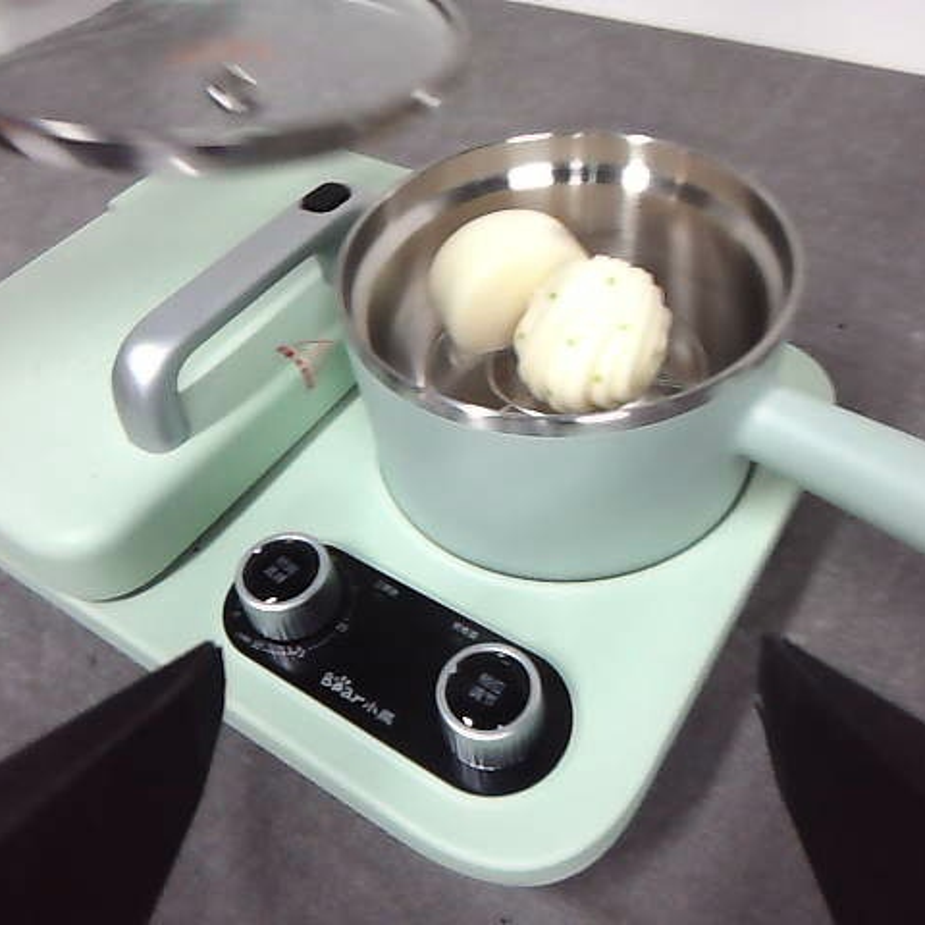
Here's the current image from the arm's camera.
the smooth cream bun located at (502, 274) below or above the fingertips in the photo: Above
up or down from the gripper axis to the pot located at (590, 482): Down
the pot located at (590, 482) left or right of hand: Right
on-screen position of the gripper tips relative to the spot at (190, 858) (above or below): Above
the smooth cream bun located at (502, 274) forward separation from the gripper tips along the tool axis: 223 millimetres
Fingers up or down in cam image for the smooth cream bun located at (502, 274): Up
